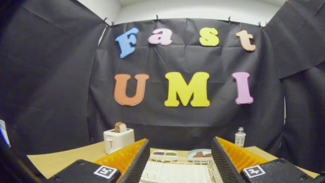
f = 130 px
Estimate depth: the white toaster @ column 118, row 140. I need it in metres. Reply in plain English.
=> The distance from the camera to the white toaster @ column 118, row 140 comes out to 0.594 metres.
Does the light-coloured bowl @ column 200, row 152 appear deeper in the image than the white dish rack @ column 180, row 175? True or false?
=> true
Give the depth of point column 202, row 146 relative to the camera. I need it in metres. Reply in plain English.
=> From the lens, point column 202, row 146 is about 0.850 metres away.
Find the distance between the small white tray @ column 164, row 153 and the camera. I need it in metres. Reply in plain English.
=> Looking through the camera, the small white tray @ column 164, row 153 is about 0.711 metres away.
